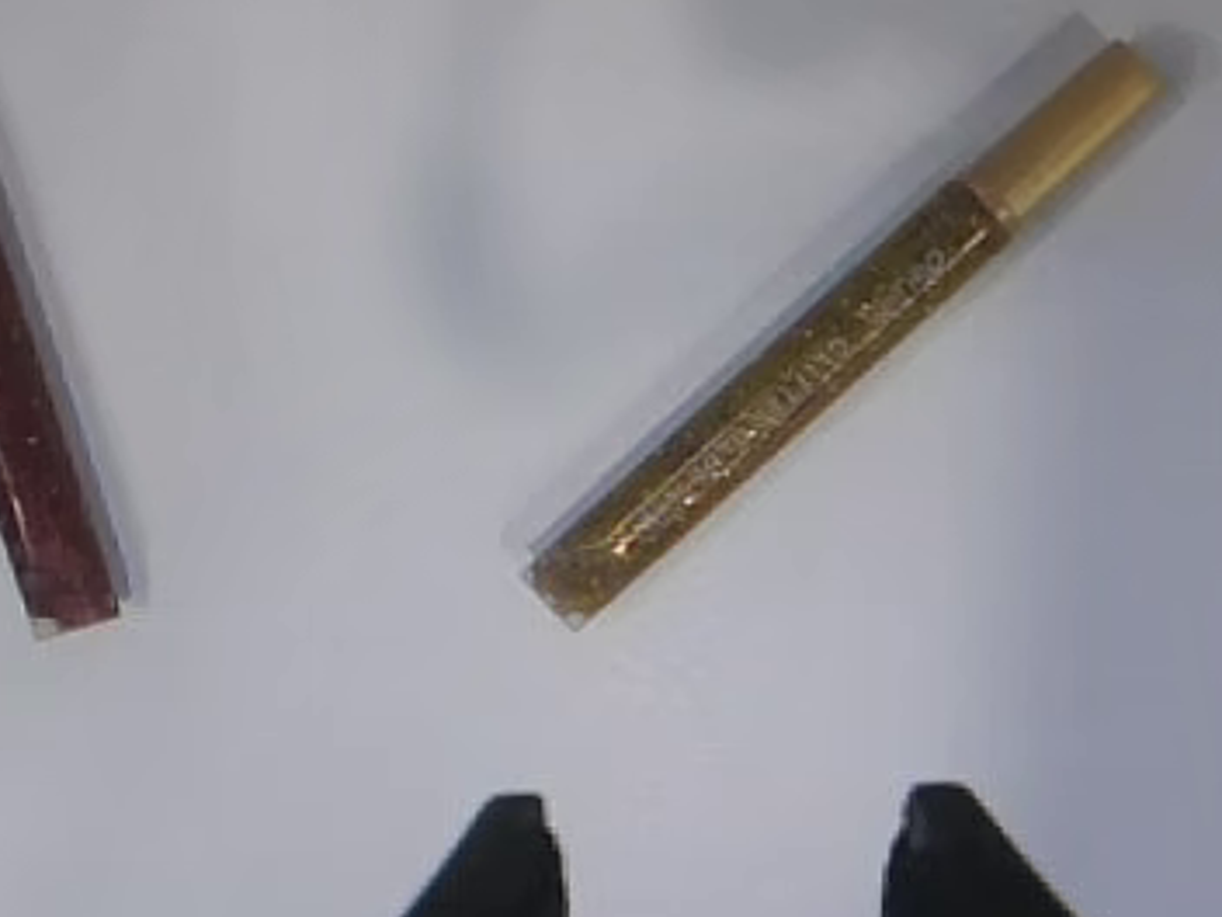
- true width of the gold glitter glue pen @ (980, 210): 14 millimeters
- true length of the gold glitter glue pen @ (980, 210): 131 millimeters
